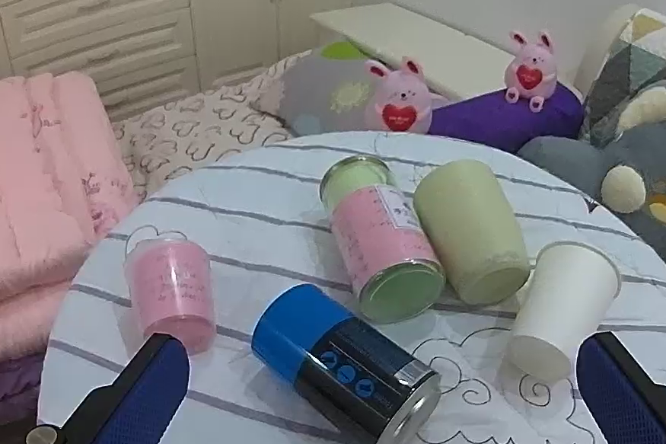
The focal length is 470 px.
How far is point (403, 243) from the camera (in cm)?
32.8
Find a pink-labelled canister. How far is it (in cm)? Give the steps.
Position in the image: (396, 273)
Edge pixels: (340, 251), (419, 223)
Size in the image = sqrt((419 - 340)^2 + (251 - 223)^2) = 84 px
Physical size ≈ 6.2 cm
Depth = focal length * physical size / size in the image = 470 * 6.2 / 84 = 34.7 cm
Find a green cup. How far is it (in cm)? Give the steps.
Position in the image: (467, 218)
Edge pixels: (442, 166), (506, 297)
Size in the image = sqrt((506 - 442)^2 + (297 - 166)^2) = 146 px
Physical size ≈ 11.9 cm
Depth = focal length * physical size / size in the image = 470 * 11.9 / 146 = 38.3 cm
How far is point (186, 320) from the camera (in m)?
0.289
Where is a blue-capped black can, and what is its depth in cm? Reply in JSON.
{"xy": [353, 372], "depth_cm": 25.0}
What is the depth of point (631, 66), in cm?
91.3
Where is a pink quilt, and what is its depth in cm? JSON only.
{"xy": [15, 177], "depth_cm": 73.2}
